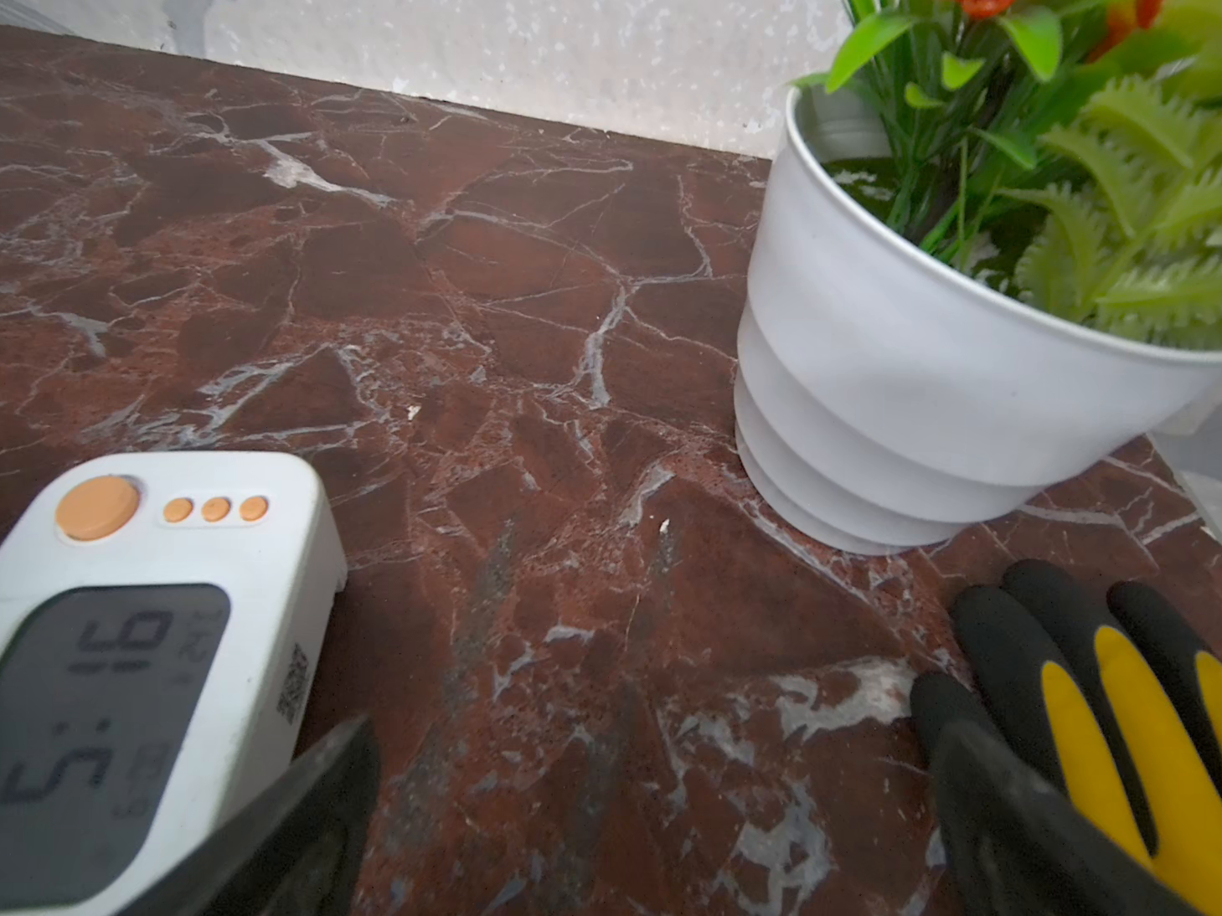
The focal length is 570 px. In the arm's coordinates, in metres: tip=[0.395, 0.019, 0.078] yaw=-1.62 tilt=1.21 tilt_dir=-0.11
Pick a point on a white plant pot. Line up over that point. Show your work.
White plant pot: at (910, 379)
Spot straight below the gripper: (611, 827)
Error right in the image: about 0.057 m
Error up in the image: about 0.069 m
Image right, in the arm's axes = (cos(yaw), sin(yaw)) = (cos(-1.62), sin(-1.62)) = (-0.049, -0.999)
Image up, in the arm's axes = (-sin(yaw), cos(yaw)) = (0.999, -0.049)
Move = error right * image right + error up * image up = 0.057 * (-0.049, -0.999) + 0.069 * (0.999, -0.049) = (0.066, -0.060) m
Goal = tip + move = (0.395, 0.019) + (0.066, -0.060) = (0.461, -0.041) m
Length of the move = sqrt(0.066^2 + (-0.060)^2) = 0.089 m
Lined up already (within 0.02 m)? 0.089 >= 0.02, so no
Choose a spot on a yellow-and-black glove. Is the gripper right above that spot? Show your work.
Yellow-and-black glove: at (1153, 743)
Spot straight below the gripper: (611, 827)
Error right in the image: about 0.146 m
Error up in the image: about 0.018 m
Image right, in the arm's axes = (cos(yaw), sin(yaw)) = (cos(-1.62), sin(-1.62)) = (-0.049, -0.999)
Image up, in the arm's axes = (-sin(yaw), cos(yaw)) = (0.999, -0.049)
Move = error right * image right + error up * image up = 0.146 * (-0.049, -0.999) + 0.018 * (0.999, -0.049) = (0.011, -0.147) m
Goal = tip + move = (0.395, 0.019) + (0.011, -0.147) = (0.406, -0.128) m
Length of the move = sqrt(0.011^2 + (-0.147)^2) = 0.147 m
Lined up (within 0.02 m)? 0.147 >= 0.02, so no
